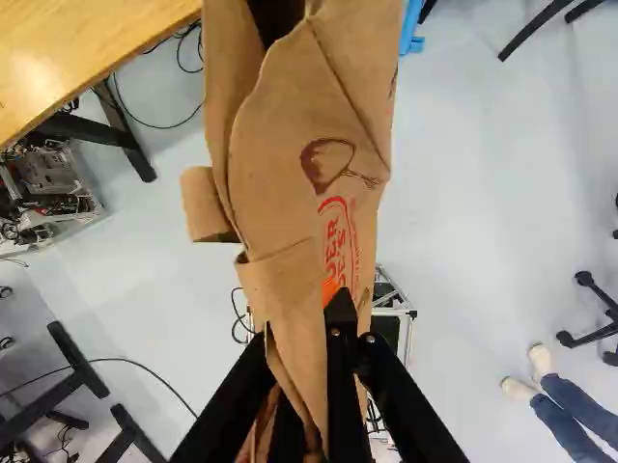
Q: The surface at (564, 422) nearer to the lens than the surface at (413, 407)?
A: no
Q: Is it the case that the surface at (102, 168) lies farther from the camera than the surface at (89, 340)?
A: no
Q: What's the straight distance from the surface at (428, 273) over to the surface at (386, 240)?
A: They're about 1.0 ft apart.
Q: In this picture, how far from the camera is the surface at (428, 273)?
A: Approximately 4.2 ft.
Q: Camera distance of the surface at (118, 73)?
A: Roughly 3.7 ft.
